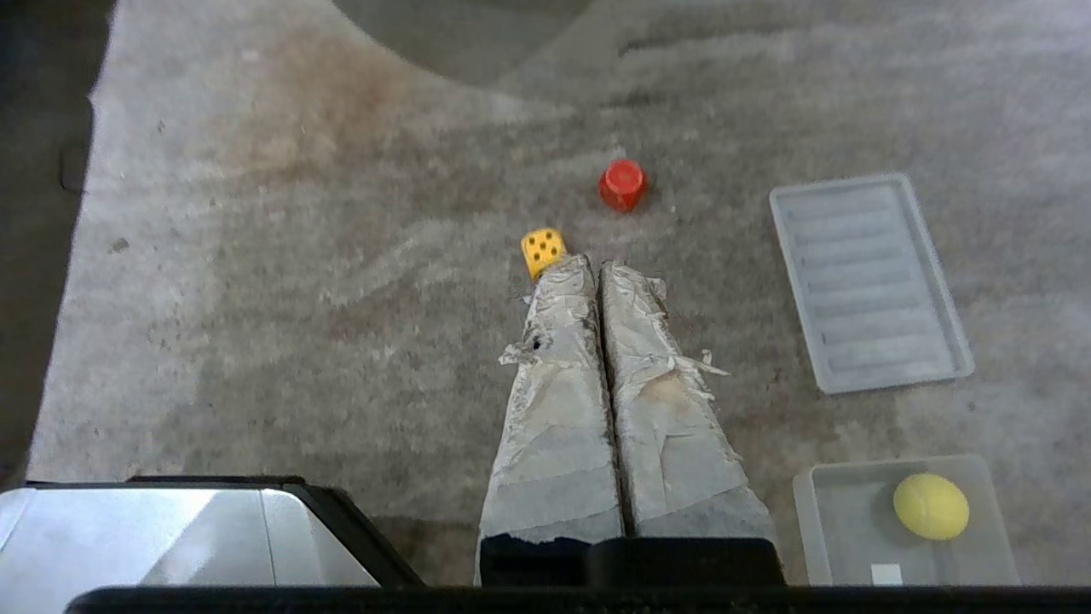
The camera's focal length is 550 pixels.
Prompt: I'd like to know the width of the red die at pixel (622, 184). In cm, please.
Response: Best guess: 5.8 cm.

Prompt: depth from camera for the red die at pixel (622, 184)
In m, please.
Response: Estimated at 0.689 m.

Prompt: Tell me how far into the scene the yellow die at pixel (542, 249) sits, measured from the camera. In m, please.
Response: Close to 0.668 m.

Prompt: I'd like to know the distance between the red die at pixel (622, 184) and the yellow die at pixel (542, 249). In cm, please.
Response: About 13.3 cm, straight-line.

